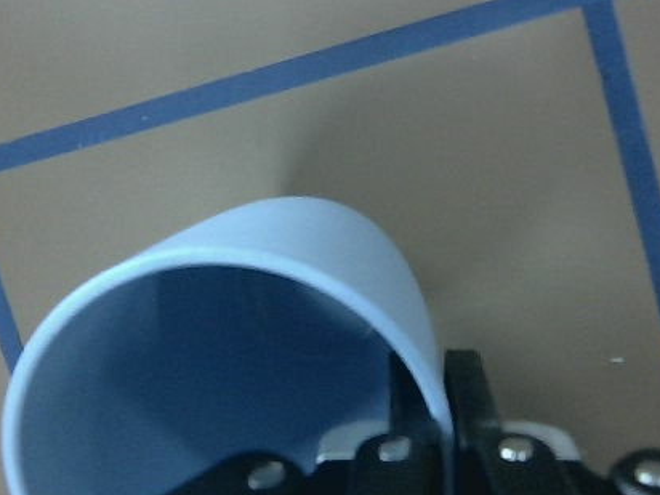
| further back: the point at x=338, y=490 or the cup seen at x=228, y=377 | The cup seen at x=228, y=377. |
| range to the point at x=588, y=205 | 9.5 inches. |
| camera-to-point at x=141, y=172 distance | 10.7 inches. |
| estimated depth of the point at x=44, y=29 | 10.6 inches. |
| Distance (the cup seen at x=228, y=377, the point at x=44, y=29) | 5.7 inches. |
